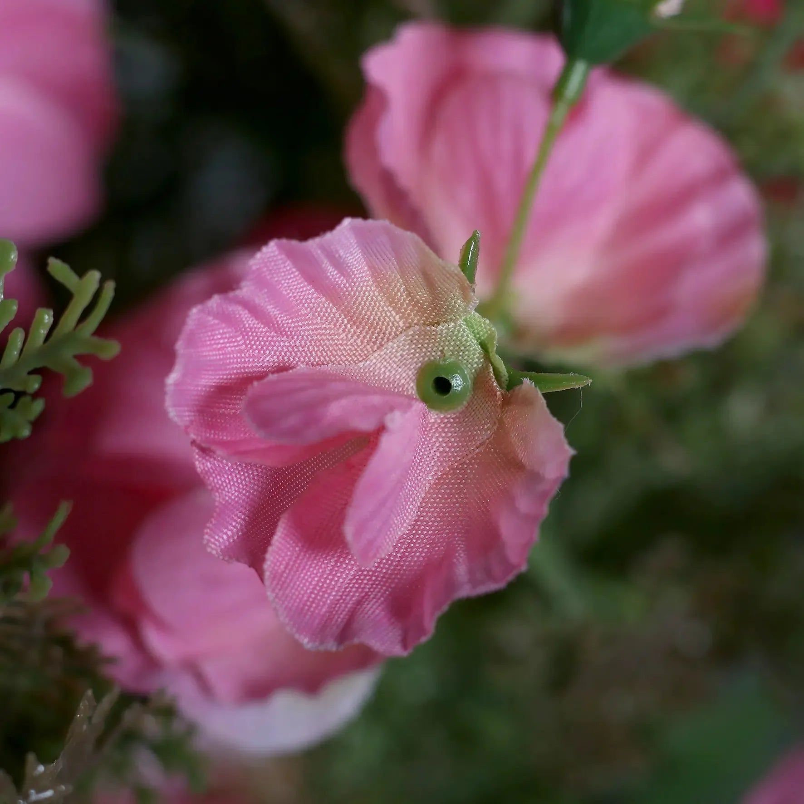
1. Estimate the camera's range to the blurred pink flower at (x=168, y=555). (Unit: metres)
0.150 m.
